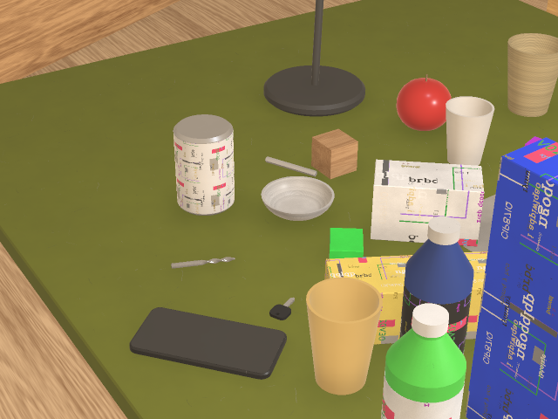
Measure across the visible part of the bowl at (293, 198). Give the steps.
Actual span: about 9.1 cm
Edge pixels: (261, 198), (333, 198)
Apparent span = 333 - 261 = 72 px
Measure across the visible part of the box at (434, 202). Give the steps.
Actual span: about 12.7 cm
Edge pixels: (373, 199), (481, 206)
Apparent span = sqrt((481 - 373)^2 + (206 - 199)^2) = 108 px
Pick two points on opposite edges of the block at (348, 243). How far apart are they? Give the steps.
Actual span: about 3.9 cm
Edge pixels: (330, 243), (363, 243)
Apparent span = 363 - 330 = 33 px
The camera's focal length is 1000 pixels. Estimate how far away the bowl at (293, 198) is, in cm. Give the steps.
Depth = focal length * actual span / apparent span = 1000 * 9.1 / 72 = 126.4 cm
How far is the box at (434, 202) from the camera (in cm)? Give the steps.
Depth = focal length * actual span / apparent span = 1000 * 12.7 / 108 = 117.6 cm
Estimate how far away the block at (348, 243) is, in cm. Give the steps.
Depth = focal length * actual span / apparent span = 1000 * 3.9 / 33 = 118.2 cm
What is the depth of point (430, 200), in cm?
118.2
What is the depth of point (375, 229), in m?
1.213
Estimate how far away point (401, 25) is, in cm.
181.9
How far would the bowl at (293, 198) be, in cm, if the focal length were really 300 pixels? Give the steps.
Depth = focal length * actual span / apparent span = 300 * 9.1 / 72 = 37.9 cm
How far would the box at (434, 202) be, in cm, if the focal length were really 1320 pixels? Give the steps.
Depth = focal length * actual span / apparent span = 1320 * 12.7 / 108 = 155.2 cm
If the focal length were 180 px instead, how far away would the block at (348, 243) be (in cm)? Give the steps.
Depth = focal length * actual span / apparent span = 180 * 3.9 / 33 = 21.3 cm
